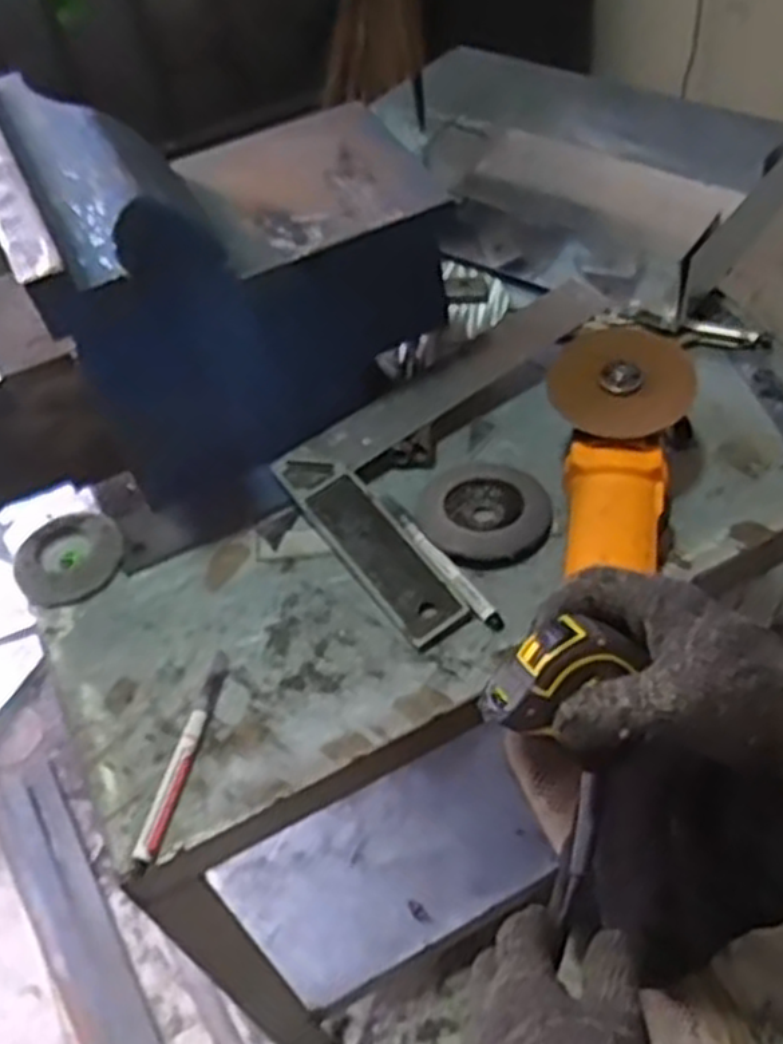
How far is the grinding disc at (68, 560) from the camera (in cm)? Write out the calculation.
Edges: (13, 559), (124, 559)
True size ≈ 8.0 cm
Apparent size = 124 − 13 = 111 px
Focal length ≈ 1000 px
Distance = focal length × true size ÷ apparent size = 1000 × 8.0 ÷ 111 = 72.1 cm
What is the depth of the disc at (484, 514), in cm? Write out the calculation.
Edges: (415, 512), (553, 512)
True size ≈ 9.9 cm
Apparent size = 553 − 415 = 138 px
Distance = focal length × true size ÷ apparent size = 1000 × 9.9 ÷ 138 = 71.7 cm
